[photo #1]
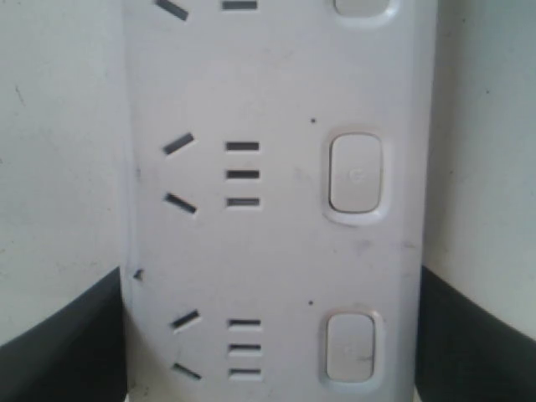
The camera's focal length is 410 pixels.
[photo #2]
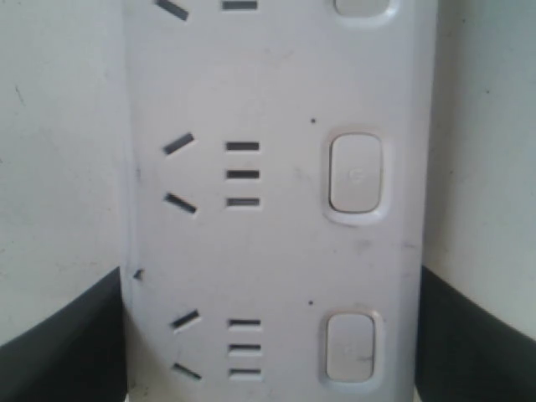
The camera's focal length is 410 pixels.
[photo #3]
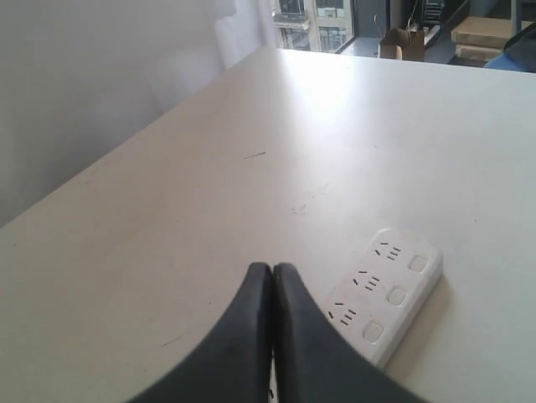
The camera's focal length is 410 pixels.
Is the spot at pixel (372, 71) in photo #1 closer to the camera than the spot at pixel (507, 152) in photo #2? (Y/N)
Y
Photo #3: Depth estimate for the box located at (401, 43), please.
164.4 cm
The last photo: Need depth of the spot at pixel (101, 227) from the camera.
55.2 cm
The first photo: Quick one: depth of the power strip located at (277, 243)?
7.7 cm
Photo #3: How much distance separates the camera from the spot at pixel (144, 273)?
47.1 cm
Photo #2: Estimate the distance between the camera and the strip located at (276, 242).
7.6 cm
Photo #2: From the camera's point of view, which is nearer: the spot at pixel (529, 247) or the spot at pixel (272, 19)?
The spot at pixel (272, 19)
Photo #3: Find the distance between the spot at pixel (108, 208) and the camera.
58.1 cm
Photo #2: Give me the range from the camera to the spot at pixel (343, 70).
6.8 cm
